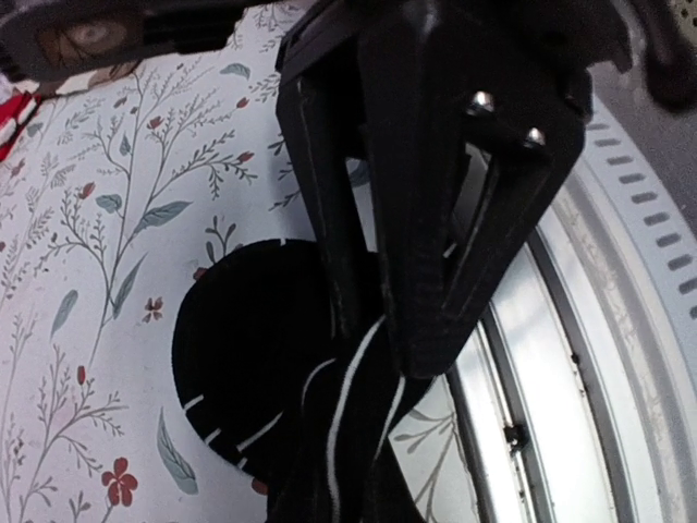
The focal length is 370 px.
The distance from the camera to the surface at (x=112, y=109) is 8.3 in.
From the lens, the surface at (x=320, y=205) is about 3.7 in away.
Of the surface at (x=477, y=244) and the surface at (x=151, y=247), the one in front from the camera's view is the surface at (x=477, y=244).
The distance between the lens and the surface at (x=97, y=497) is 3.8 in.
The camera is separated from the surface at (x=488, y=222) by 3.3 in.
